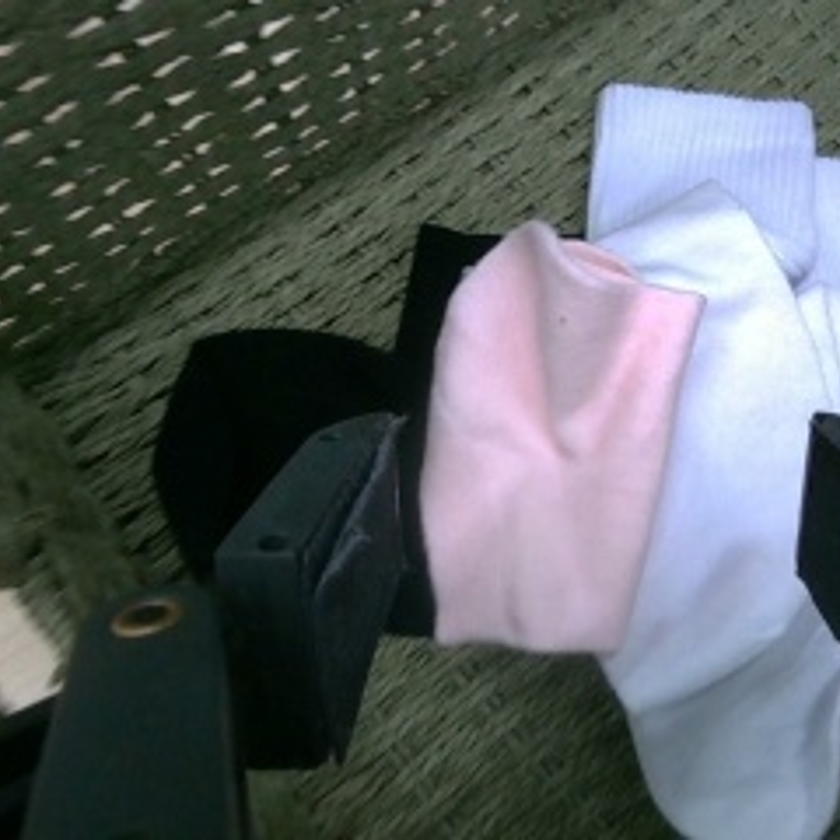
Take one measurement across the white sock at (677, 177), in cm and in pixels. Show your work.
True size: about 6.8 cm
Edges: (591, 168), (810, 192)
Size in the image = sqrt((810 - 591)^2 + (192 - 168)^2) = 220 px
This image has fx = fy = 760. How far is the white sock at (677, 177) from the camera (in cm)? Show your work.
Depth = focal length * true size / size in the image = 760 * 6.8 / 220 = 23.5 cm
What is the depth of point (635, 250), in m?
0.211
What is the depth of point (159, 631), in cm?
6.5
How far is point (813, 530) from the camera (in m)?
0.099
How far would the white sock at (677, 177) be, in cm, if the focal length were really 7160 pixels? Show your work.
Depth = focal length * true size / size in the image = 7160 * 6.8 / 220 = 221.3 cm
